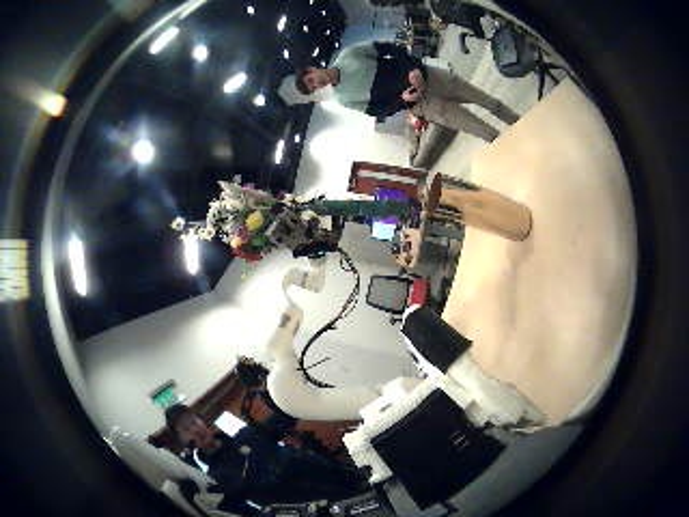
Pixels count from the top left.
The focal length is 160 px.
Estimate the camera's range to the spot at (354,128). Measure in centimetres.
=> About 375.5 cm
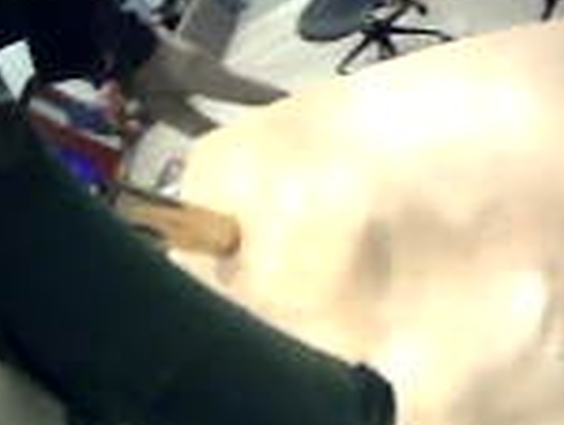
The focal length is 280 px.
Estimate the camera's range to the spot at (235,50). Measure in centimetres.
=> About 269.6 cm
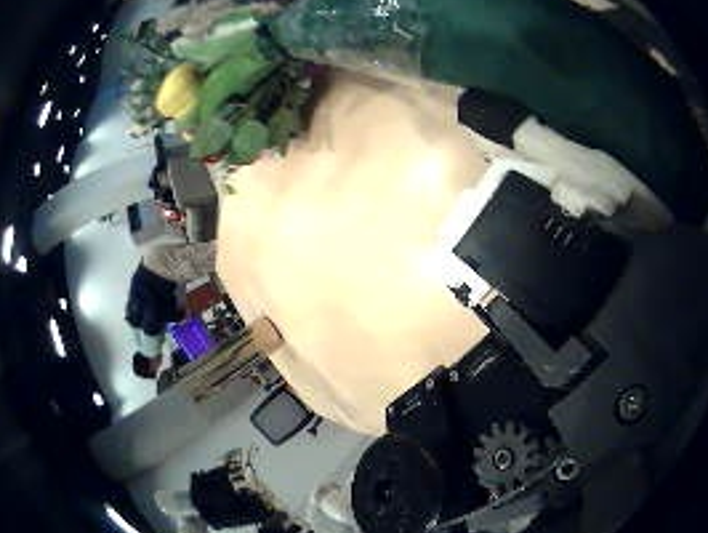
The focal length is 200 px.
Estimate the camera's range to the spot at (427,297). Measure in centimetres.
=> About 19.5 cm
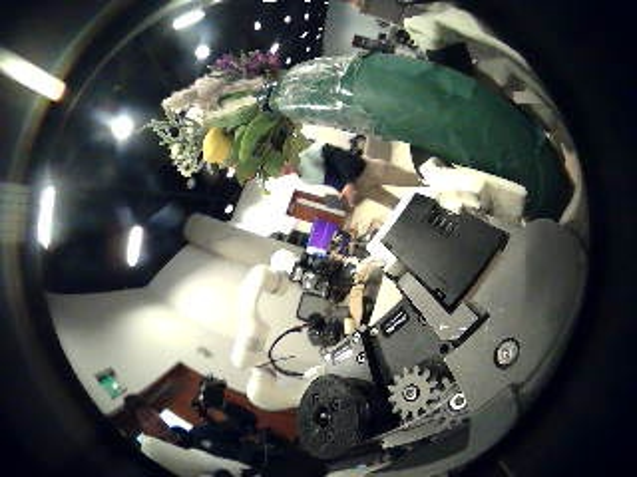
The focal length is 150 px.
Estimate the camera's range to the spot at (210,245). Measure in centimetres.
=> About 228.0 cm
